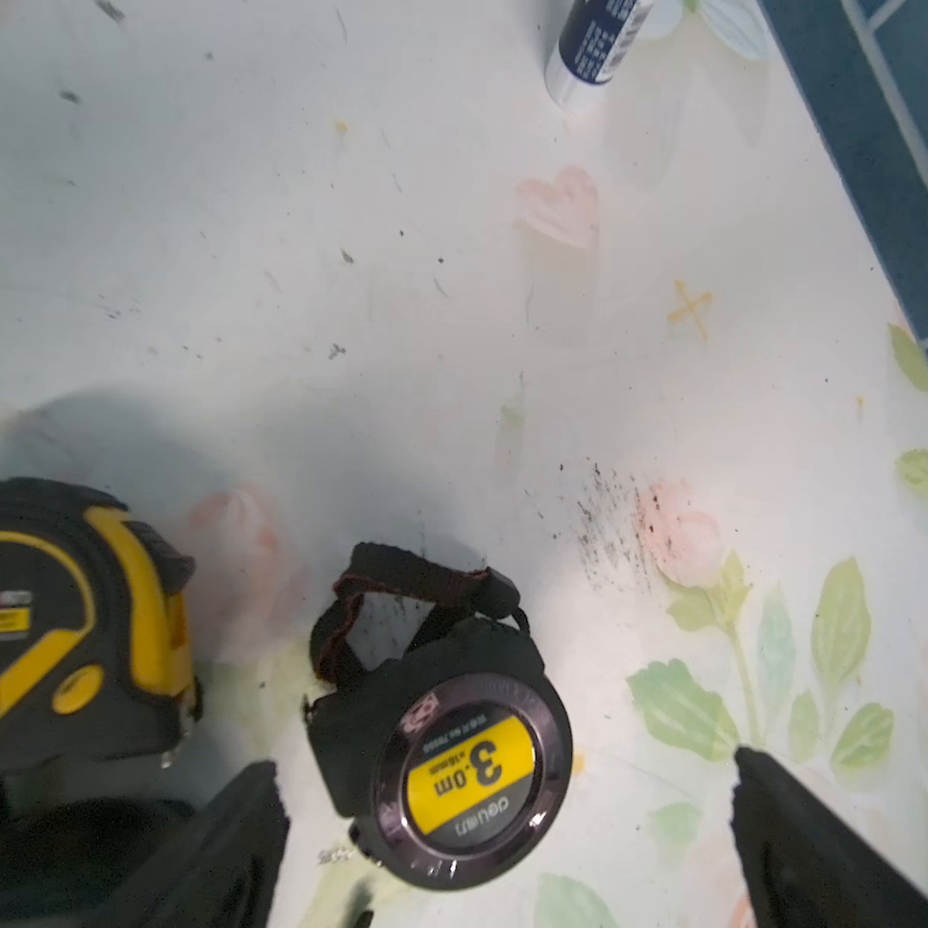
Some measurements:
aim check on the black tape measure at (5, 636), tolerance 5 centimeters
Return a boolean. false
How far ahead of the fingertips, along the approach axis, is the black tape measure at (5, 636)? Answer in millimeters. 24 millimeters
